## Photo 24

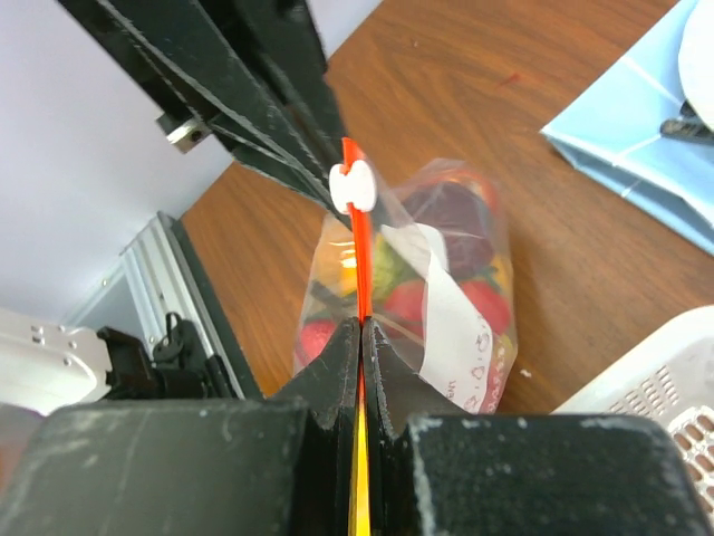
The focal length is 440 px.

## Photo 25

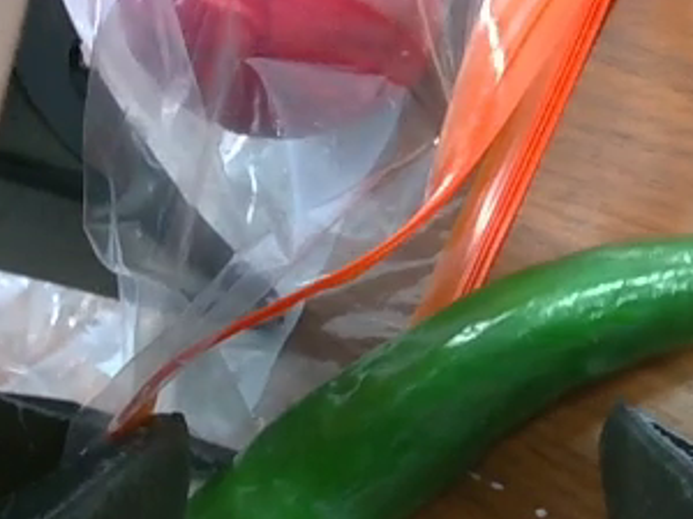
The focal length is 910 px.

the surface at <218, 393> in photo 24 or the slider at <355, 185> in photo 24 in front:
slider at <355, 185> in photo 24
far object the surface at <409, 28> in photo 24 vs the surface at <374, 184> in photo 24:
surface at <409, 28> in photo 24
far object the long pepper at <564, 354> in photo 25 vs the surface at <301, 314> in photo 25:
surface at <301, 314> in photo 25
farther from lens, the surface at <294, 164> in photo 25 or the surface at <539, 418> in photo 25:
surface at <294, 164> in photo 25
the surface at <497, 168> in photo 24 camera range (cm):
41.2
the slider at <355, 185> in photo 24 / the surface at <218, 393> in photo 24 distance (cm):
42.1
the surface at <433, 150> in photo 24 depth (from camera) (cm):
45.2
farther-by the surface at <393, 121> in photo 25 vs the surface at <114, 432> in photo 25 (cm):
5.1
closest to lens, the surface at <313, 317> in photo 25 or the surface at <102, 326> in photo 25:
surface at <313, 317> in photo 25
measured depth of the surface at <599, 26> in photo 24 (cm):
40.2
